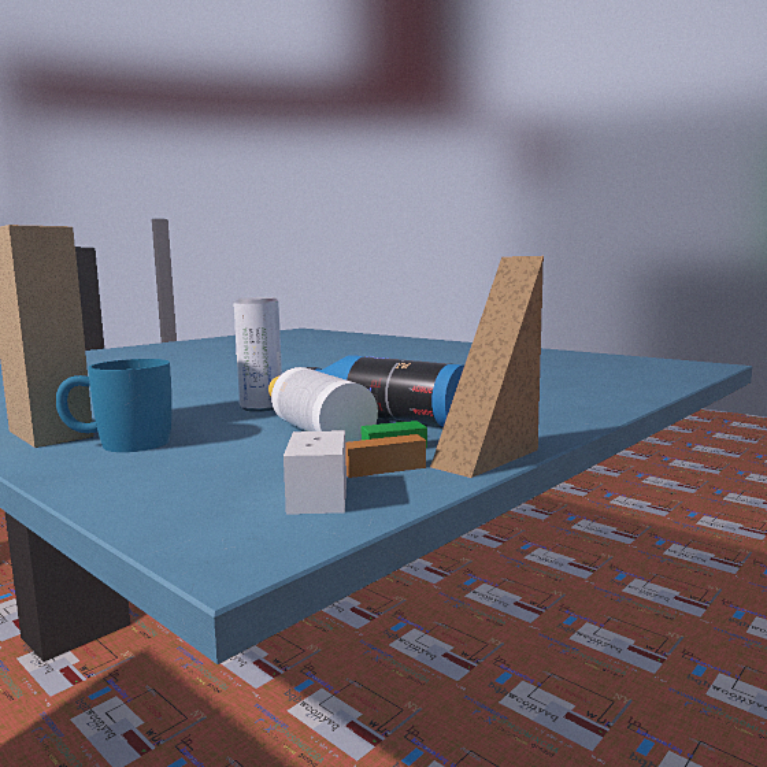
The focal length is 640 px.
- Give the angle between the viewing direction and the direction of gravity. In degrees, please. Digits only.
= 80
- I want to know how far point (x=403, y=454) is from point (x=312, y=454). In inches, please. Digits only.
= 4.5
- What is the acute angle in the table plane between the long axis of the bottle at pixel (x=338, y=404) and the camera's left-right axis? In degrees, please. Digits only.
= 59
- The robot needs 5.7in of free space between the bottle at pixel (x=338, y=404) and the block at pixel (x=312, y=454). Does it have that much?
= No
